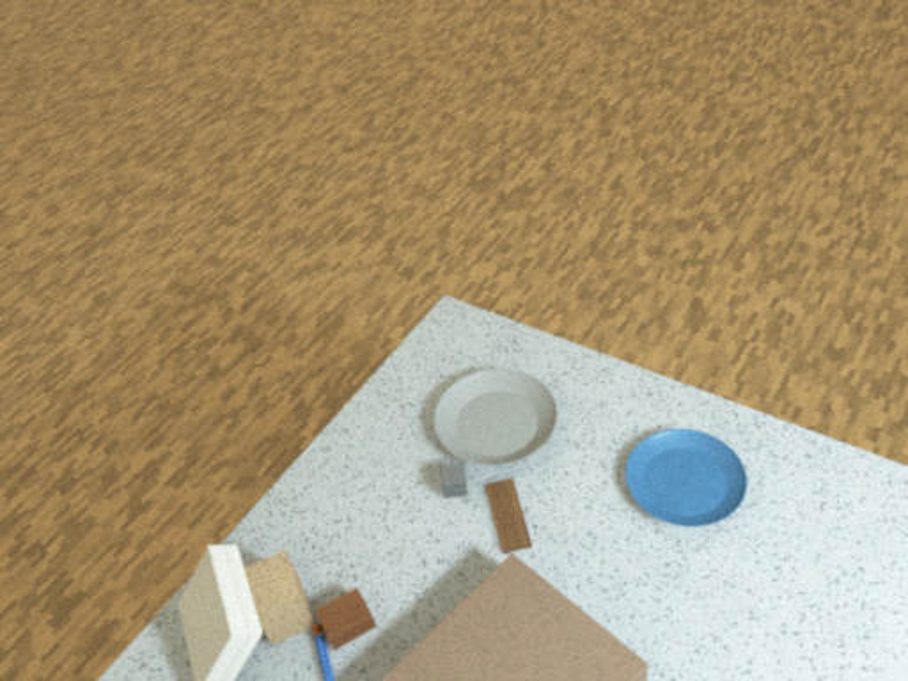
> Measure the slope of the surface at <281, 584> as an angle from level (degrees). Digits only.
0
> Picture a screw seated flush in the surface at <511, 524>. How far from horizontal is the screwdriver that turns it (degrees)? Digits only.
90
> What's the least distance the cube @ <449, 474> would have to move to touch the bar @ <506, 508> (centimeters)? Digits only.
2.2
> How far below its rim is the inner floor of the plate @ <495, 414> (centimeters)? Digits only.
1.7
